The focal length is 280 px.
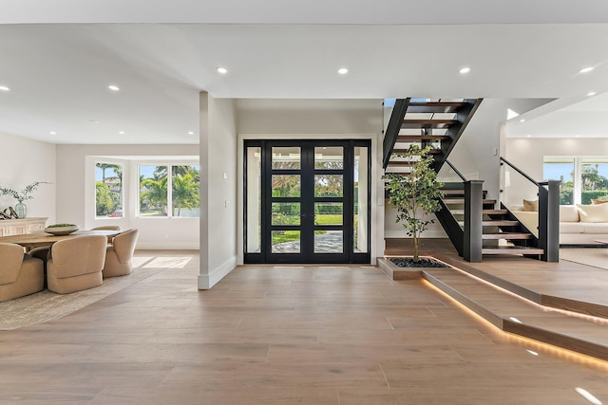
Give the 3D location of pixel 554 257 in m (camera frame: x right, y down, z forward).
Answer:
(3.89, 0.86, 4.38)

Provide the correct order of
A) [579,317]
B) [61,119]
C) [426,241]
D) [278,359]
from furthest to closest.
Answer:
[426,241], [61,119], [579,317], [278,359]

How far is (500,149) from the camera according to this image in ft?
17.9

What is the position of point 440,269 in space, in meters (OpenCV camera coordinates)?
(2.10, 1.04, 4.34)

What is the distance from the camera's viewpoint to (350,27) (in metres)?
2.43

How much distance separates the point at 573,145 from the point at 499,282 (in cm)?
681

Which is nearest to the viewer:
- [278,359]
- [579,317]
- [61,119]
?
[278,359]

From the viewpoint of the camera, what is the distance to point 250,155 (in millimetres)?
5457

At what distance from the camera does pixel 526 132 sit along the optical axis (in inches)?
278

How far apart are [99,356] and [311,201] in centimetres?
383

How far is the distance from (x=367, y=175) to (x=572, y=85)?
3028 mm

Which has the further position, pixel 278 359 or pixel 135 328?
pixel 135 328

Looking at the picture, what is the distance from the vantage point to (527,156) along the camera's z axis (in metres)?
7.62

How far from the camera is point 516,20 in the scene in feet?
6.38

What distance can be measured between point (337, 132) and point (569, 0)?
12.1ft

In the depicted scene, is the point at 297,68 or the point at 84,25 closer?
the point at 84,25

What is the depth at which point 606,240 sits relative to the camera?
515 cm

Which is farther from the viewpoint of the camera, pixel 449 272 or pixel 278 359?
pixel 449 272

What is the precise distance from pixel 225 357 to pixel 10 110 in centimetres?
540

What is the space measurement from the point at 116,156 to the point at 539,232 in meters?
9.26

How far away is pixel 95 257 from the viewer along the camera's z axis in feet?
13.1

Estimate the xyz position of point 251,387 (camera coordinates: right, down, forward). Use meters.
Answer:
(-0.35, 1.22, 1.86)

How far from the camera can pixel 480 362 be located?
2.12 meters
